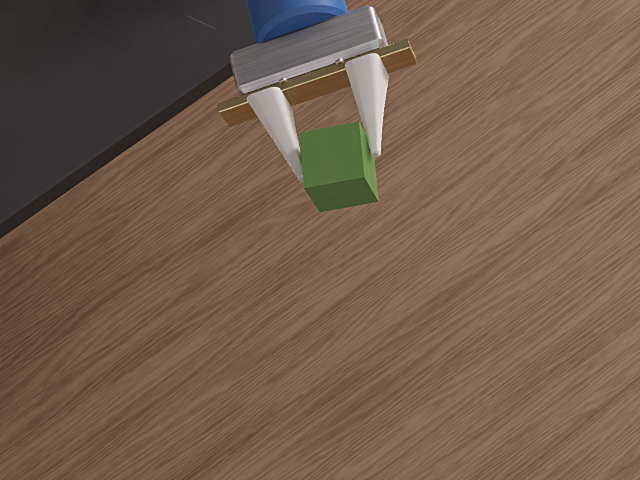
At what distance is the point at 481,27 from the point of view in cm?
219.5

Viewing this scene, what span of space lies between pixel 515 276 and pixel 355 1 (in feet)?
1.313

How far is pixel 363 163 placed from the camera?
96.9 cm

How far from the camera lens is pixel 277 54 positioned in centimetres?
101.2

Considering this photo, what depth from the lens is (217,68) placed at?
1.285m

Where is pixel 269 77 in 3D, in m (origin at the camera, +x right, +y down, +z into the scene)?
(-0.029, -0.092, 1.008)

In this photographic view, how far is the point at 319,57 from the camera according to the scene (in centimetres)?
100.4

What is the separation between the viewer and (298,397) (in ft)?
6.778

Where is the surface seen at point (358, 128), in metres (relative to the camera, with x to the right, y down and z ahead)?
(0.021, -0.061, 0.977)

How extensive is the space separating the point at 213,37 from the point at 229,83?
88.5cm

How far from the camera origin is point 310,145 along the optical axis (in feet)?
3.218

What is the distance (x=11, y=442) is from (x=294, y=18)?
1156 millimetres

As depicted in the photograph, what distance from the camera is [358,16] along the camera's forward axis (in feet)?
3.304

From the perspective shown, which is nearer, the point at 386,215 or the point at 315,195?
the point at 315,195

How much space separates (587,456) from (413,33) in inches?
22.03

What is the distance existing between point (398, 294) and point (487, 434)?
19.5cm

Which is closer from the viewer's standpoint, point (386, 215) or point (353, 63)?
point (353, 63)

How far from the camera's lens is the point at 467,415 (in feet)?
6.758

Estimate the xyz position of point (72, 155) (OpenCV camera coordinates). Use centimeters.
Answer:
(-17.6, -6.0, 126.6)

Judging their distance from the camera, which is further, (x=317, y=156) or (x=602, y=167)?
(x=602, y=167)

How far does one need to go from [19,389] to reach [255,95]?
1.141 m
